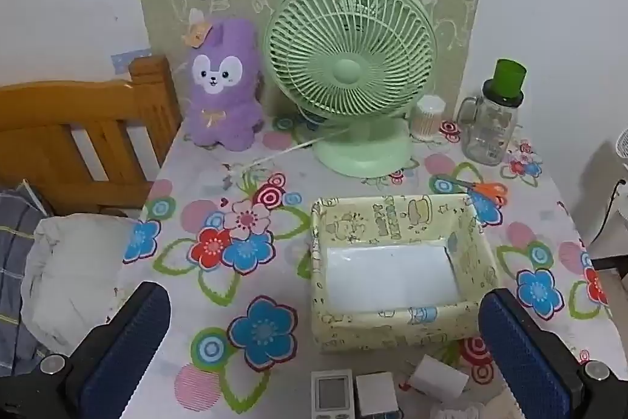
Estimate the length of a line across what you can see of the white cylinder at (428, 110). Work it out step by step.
Physical size ≈ 8.9 cm
Opposite edges: (419, 140), (434, 95)
Apparent size = sqrt((434 - 419)^2 + (140 - 95)^2) = 47 px
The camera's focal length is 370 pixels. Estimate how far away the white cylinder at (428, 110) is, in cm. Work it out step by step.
Depth = focal length * physical size / apparent size = 370 * 8.9 / 47 = 70.1 cm
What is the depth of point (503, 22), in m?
0.588
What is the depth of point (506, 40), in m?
0.613
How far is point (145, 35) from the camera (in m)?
0.604
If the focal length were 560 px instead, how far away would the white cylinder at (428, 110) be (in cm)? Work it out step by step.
Depth = focal length * physical size / apparent size = 560 * 8.9 / 47 = 106.0 cm
